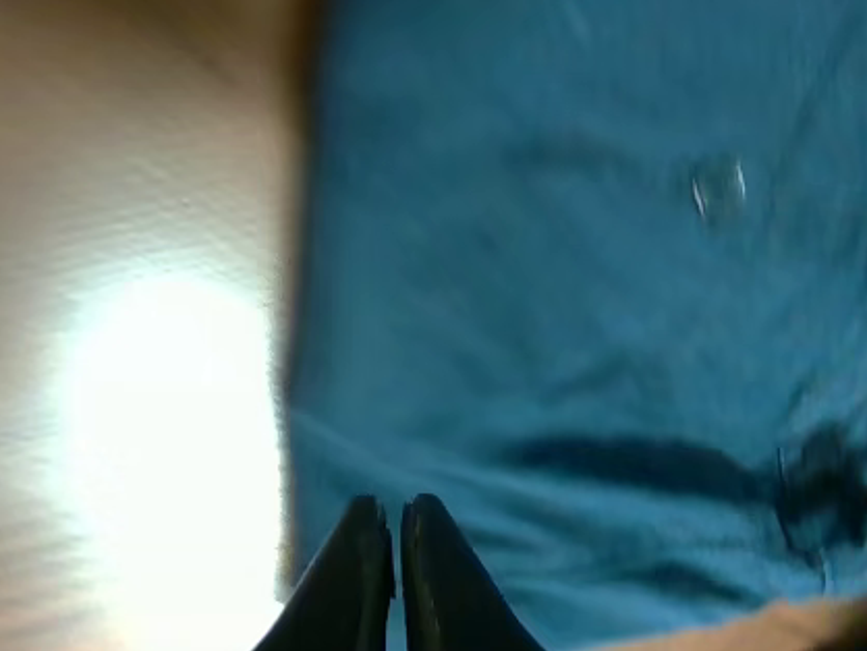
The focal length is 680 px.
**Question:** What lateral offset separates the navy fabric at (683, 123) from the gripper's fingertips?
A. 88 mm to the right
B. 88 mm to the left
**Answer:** A. 88 mm to the right

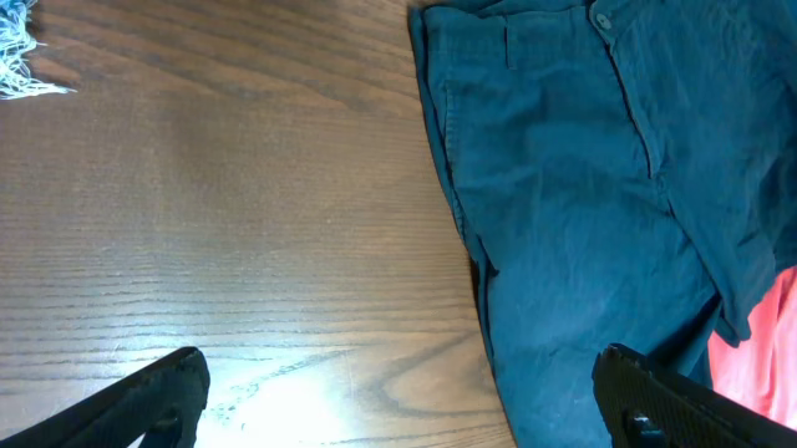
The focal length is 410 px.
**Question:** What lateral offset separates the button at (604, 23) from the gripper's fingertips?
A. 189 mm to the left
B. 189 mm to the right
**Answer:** B. 189 mm to the right

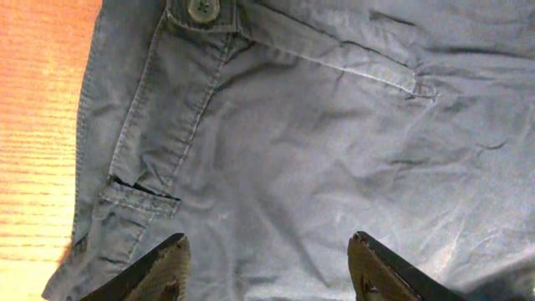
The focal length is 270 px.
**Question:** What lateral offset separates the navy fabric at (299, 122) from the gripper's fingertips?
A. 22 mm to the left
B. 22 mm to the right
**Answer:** B. 22 mm to the right

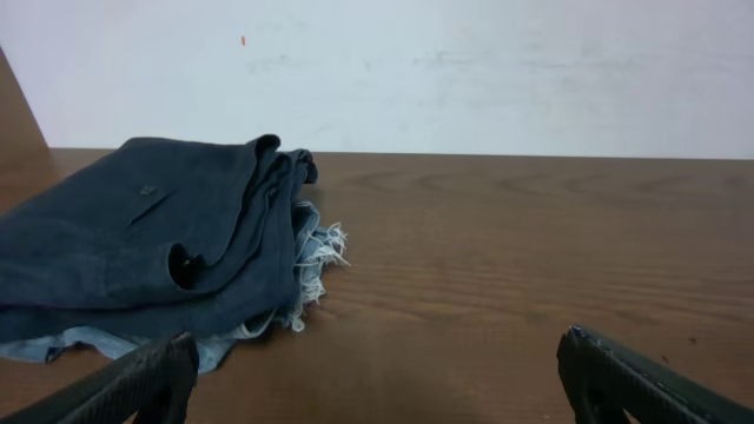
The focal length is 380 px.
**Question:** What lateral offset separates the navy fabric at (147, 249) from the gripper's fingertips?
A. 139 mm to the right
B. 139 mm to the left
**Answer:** B. 139 mm to the left

